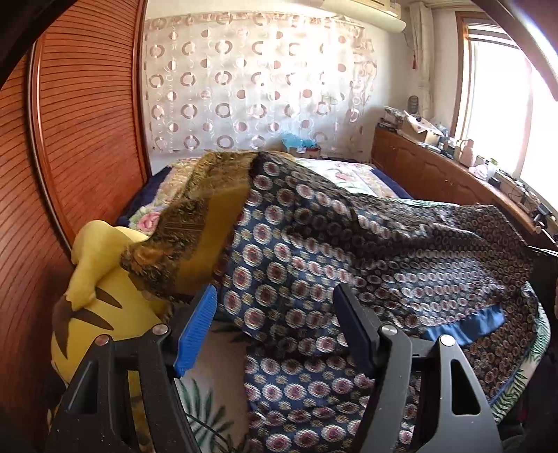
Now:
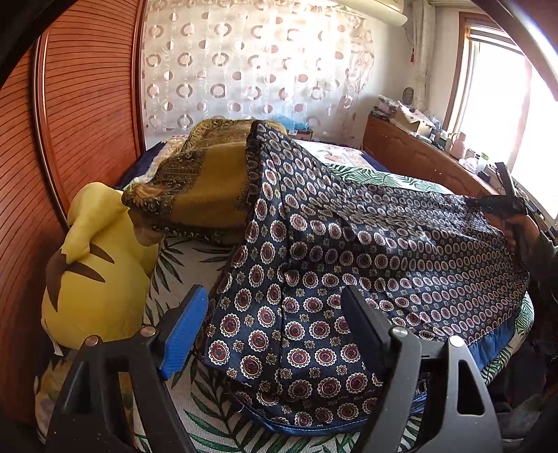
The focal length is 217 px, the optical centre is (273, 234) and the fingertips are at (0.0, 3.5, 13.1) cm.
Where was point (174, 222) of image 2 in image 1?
[179, 292]
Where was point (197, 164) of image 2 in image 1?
[200, 217]
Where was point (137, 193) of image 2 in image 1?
[135, 259]
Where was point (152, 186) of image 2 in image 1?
[152, 247]
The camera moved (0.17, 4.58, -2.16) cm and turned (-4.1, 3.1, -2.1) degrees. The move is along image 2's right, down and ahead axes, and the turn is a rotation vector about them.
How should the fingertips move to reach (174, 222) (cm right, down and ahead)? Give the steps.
Same point in image 1: (179, 292)
Lens distortion: too large to triangulate
Estimated depth: about 18.6 cm
Right of the camera: about -9.2 cm
Down from the camera: about -1.2 cm
From the fingertips = (right, down, depth) - fingertips = (-9.2, -1.2, 18.6) - (0.0, 3.5, 13.1) = (-9.2, -4.7, 5.5) cm
Between the fingers? no
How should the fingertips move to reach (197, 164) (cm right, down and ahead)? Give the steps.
Same point in image 1: (200, 217)
Lens distortion: too large to triangulate
Estimated depth: about 23.0 cm
Right of the camera: about -8.7 cm
Down from the camera: about -8.2 cm
From the fingertips = (right, down, depth) - fingertips = (-8.7, -8.2, 23.0) - (0.0, 3.5, 13.1) = (-8.7, -11.7, 9.9) cm
Between the fingers? no
